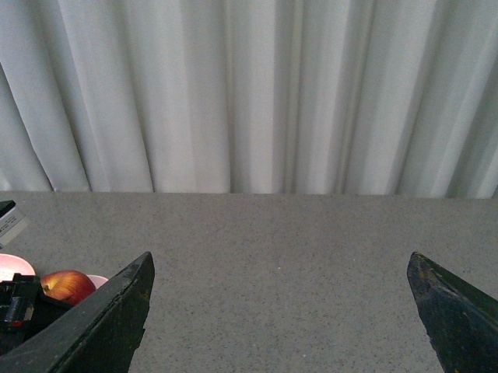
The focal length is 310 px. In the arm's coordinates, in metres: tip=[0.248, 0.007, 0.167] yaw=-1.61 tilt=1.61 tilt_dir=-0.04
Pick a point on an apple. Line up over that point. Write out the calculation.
Apple: at (70, 287)
Spot straight below the gripper: below the picture
Offset right in the picture ≈ -0.214 m
Offset up in the picture ≈ 0.177 m
Picture right, in the arm's axes = (cos(yaw), sin(yaw)) = (cos(-1.61), sin(-1.61)) = (-0.039, -0.999)
Picture up, in the arm's axes = (-sin(yaw), cos(yaw)) = (0.999, -0.039)
Move = offset right * picture right + offset up * picture up = -0.214 * (-0.039, -0.999) + 0.177 * (0.999, -0.039) = (0.185, 0.207) m
New position = tip + move = (0.248, 0.007) + (0.185, 0.207) = (0.433, 0.214) m
Distance to move = sqrt(0.185^2 + 0.207^2) = 0.278 m
Lined up already (within 0.02 m)? 0.278 >= 0.02, so no
